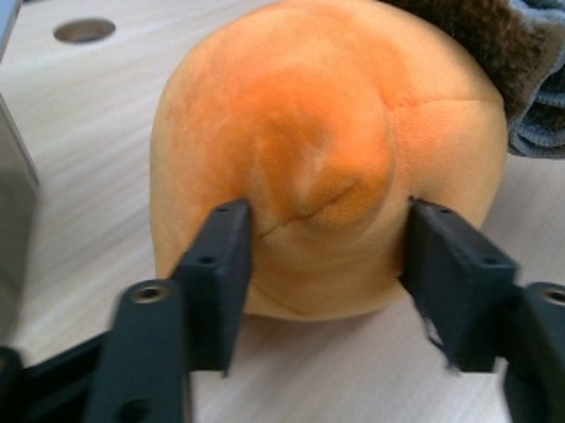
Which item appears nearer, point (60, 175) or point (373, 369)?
point (373, 369)

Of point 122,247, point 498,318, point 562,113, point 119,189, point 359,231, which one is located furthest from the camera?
point 119,189

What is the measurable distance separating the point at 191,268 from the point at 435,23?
0.420 ft

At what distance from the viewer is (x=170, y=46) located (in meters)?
0.318

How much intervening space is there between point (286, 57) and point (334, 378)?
4.74 inches

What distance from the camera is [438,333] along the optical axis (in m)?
0.081

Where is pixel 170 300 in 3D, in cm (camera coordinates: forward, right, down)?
(6.6, -1.9, 1.5)

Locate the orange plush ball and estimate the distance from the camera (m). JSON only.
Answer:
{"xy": [329, 150], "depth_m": 0.085}

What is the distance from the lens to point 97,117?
254 mm

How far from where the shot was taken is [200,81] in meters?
0.100

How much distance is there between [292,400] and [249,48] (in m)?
0.124

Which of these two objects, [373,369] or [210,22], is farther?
[210,22]

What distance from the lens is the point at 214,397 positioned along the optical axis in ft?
0.478

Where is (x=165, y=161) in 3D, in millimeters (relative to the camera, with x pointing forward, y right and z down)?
(112, -34, -15)

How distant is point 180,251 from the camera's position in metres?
0.115

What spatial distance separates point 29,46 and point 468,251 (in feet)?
1.198

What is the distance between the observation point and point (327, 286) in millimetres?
102

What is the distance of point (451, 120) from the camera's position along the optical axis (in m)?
0.103
